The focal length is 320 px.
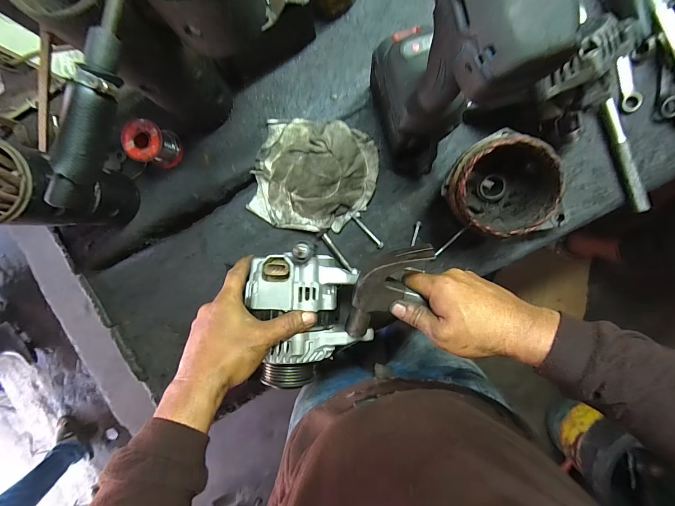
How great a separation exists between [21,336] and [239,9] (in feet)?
6.086

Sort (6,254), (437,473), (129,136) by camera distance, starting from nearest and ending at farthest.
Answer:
(437,473)
(129,136)
(6,254)

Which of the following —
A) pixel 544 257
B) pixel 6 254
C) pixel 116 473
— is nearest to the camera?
pixel 116 473

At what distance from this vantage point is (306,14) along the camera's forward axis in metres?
0.386

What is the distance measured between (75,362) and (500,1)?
186.8cm

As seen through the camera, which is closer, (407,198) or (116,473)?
(116,473)

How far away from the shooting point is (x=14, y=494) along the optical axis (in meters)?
1.157

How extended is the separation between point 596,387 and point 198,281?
0.480 meters

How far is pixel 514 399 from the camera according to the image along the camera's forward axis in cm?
124.1

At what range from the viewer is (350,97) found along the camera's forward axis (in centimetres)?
43.7

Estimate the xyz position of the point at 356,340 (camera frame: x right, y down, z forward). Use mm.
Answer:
(24, 106, 389)

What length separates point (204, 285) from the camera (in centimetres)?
48.3

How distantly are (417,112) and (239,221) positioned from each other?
0.932 feet

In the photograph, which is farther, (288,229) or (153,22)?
(288,229)

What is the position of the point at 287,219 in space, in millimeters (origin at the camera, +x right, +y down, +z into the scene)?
(-72, -48, 461)

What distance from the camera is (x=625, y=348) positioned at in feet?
0.851

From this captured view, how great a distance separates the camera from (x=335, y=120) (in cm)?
44.2

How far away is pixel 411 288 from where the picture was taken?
1.152 ft

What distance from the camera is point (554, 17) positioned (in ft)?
0.507

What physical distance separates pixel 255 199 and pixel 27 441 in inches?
103.59

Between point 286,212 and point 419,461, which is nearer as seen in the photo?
point 419,461

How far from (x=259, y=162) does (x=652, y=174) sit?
512mm

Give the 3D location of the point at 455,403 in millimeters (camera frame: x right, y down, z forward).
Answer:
(118, 151, 320)
